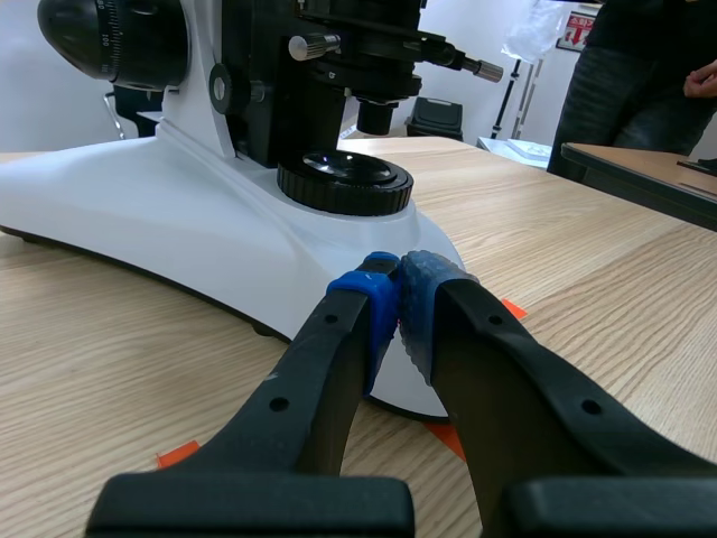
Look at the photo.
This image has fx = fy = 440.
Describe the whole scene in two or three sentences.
A black gripper with blue-covered fingertips is closed in front of a white and black microscope on a wooden table. Bits of orange-red tape are stuck to the table around the microscope's base. In the background, a person in dark clothes stands at the right near another table, in a room with white walls.

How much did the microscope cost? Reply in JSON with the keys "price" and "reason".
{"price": null, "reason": "The photo can't show what the microscope cost."}

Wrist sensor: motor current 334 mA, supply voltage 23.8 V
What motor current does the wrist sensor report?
334 mA

Give me the direct distance from the round lamp lens located at 346,176 to the spot at pixel 347,21. Measure in cm. No need to be exact.
Approx. 6 centimeters

Measure how far the spot at pixel 506,318 and the spot at pixel 313,142 are from each other. Measure in cm. No need to be exact.
Approx. 16 centimeters

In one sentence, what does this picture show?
It shows a robot gripper with blue tips in front of a microscope on a light wooden table.

